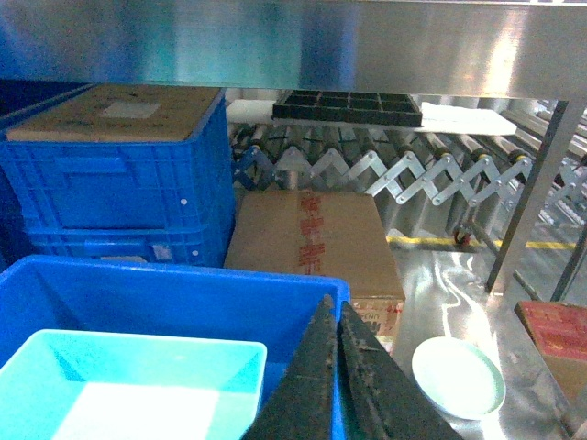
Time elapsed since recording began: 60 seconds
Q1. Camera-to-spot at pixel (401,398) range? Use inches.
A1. 2.6 inches.

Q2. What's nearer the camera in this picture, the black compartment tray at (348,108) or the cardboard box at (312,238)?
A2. The cardboard box.

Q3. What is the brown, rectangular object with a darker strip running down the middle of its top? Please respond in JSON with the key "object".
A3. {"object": "cardboard box"}

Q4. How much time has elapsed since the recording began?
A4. 60 seconds

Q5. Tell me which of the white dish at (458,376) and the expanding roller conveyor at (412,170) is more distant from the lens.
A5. The expanding roller conveyor.

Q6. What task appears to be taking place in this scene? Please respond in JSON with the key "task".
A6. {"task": "handling and sorting boxes and containers"}

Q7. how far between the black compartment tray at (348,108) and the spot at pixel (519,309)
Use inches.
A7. 30.8 inches.

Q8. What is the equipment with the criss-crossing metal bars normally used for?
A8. Conveying boxes and goods

